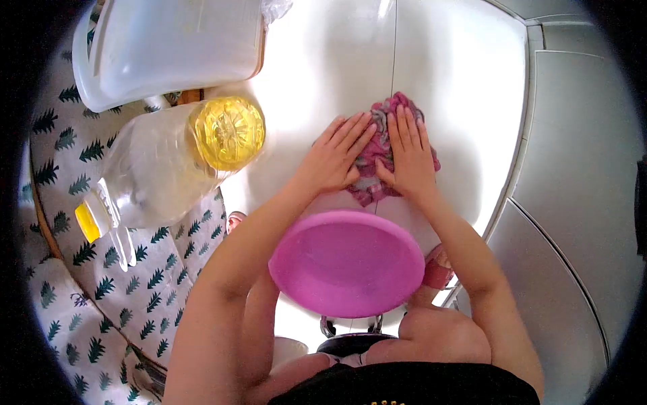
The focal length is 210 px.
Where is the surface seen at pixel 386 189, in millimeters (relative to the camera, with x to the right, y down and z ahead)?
(108, -38, 418)

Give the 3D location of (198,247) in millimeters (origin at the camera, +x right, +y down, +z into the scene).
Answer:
(-315, 90, 400)

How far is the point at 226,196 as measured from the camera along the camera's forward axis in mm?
471

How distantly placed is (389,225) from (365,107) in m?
0.215

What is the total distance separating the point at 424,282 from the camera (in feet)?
1.650

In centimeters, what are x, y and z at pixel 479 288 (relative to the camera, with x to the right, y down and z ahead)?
(23.5, 13.0, 25.7)

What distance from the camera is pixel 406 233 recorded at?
13.94 inches

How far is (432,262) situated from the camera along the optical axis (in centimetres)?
49.3

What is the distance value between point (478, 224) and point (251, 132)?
566 millimetres

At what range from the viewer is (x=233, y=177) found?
440mm

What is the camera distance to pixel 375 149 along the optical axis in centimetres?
36.7

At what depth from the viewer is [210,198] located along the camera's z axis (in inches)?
16.59

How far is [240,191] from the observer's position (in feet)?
1.506

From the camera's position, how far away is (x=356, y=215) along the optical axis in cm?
36.2

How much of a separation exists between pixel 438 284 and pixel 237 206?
57.0 centimetres
